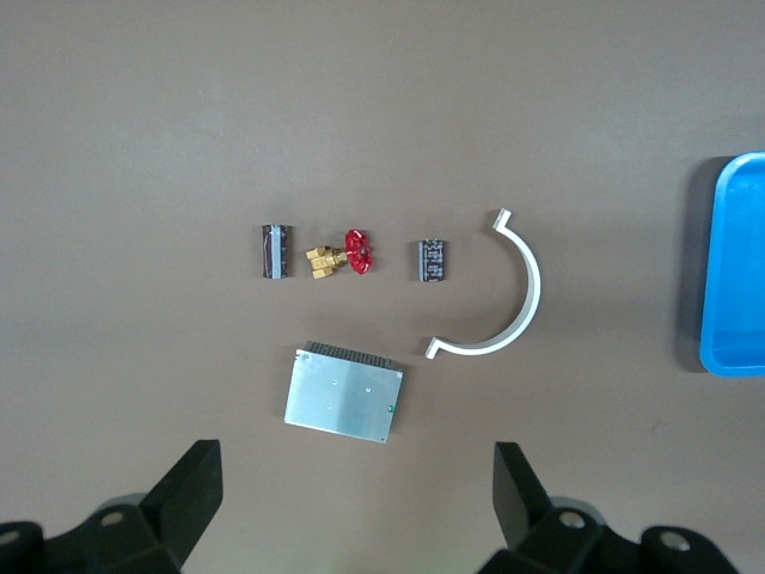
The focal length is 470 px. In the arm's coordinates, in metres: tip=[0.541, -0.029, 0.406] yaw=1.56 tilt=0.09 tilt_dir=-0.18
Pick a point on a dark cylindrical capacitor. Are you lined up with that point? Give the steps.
Dark cylindrical capacitor: pixel (275, 233)
Going straight down, the gripper lands at: (383, 283)
Gap right in the picture ≈ -0.122 m
Gap up in the picture ≈ 0.064 m
Picture right, in the arm's axes = (cos(yaw), sin(yaw)) = (cos(1.56), sin(1.56)) = (0.011, 1.000)
Picture up, in the arm's axes = (-sin(yaw), cos(yaw)) = (-1.000, 0.011)
Move = gap right * picture right + gap up * picture up = -0.122 * (0.011, 1.000) + 0.064 * (-1.000, 0.011) = (-0.065, -0.121) m
Target = tip + move = (0.541, -0.029) + (-0.065, -0.121) = (0.476, -0.150) m
Distance to move = sqrt((-0.065)^2 + (-0.121)^2) = 0.137 m
Lined up (within 0.02 m)? 0.137 >= 0.02, so no
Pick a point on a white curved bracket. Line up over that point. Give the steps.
White curved bracket: pixel (516, 328)
Going straight down, the gripper lands at: (383, 283)
Gap right in the picture ≈ 0.160 m
Gap up in the picture ≈ -0.053 m
Picture right, in the arm's axes = (cos(yaw), sin(yaw)) = (cos(1.56), sin(1.56)) = (0.011, 1.000)
Picture up, in the arm's axes = (-sin(yaw), cos(yaw)) = (-1.000, 0.011)
Move = gap right * picture right + gap up * picture up = 0.160 * (0.011, 1.000) + (-0.053) * (-1.000, 0.011) = (0.055, 0.159) m
Target = tip + move = (0.541, -0.029) + (0.055, 0.159) = (0.596, 0.130) m
Distance to move = sqrt(0.055^2 + 0.159^2) = 0.168 m
Lined up already (within 0.02 m)? 0.168 >= 0.02, so no
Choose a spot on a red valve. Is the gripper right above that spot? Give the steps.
Red valve: pixel (356, 245)
Going straight down, the gripper lands at: (383, 283)
Gap right in the picture ≈ -0.030 m
Gap up in the picture ≈ 0.049 m
Picture right, in the arm's axes = (cos(yaw), sin(yaw)) = (cos(1.56), sin(1.56)) = (0.011, 1.000)
Picture up, in the arm's axes = (-sin(yaw), cos(yaw)) = (-1.000, 0.011)
Move = gap right * picture right + gap up * picture up = -0.030 * (0.011, 1.000) + 0.049 * (-1.000, 0.011) = (-0.049, -0.029) m
Target = tip + move = (0.541, -0.029) + (-0.049, -0.029) = (0.492, -0.058) m
Distance to move = sqrt((-0.049)^2 + (-0.029)^2) = 0.057 m
Lined up (within 0.02 m)? 0.057 >= 0.02, so no
